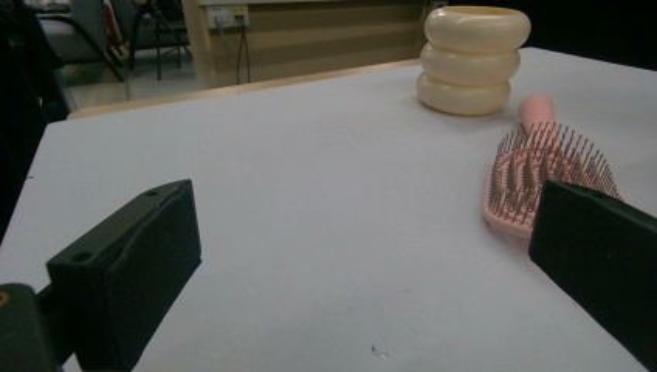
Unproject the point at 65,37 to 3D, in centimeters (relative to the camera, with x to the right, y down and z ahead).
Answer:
(-180.9, -102.0, 230.7)

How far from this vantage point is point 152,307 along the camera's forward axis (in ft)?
0.238

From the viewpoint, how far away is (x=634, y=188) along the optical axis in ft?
0.811

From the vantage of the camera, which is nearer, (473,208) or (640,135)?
(473,208)

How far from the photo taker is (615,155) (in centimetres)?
28.9

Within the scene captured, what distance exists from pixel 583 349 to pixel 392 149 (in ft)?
0.633

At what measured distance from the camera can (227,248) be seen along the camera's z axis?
0.193m

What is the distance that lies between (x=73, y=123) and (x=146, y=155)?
0.434 ft

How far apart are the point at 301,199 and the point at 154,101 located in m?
0.331

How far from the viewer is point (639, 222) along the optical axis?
0.208 feet

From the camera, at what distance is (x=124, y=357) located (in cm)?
6.2

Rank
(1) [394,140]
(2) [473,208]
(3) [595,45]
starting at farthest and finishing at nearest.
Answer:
(3) [595,45] > (1) [394,140] > (2) [473,208]

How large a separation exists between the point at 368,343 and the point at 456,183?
0.151m

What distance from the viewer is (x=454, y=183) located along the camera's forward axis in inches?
9.94

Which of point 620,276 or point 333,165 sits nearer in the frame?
point 620,276

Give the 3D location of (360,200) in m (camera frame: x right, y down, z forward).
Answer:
(0.023, 0.011, 0.233)

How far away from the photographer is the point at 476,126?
1.118ft

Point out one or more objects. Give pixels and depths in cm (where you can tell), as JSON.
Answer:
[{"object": "pink hairbrush", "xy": [543, 172]}, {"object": "cream ribbed cup", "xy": [474, 58], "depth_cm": 32.6}]
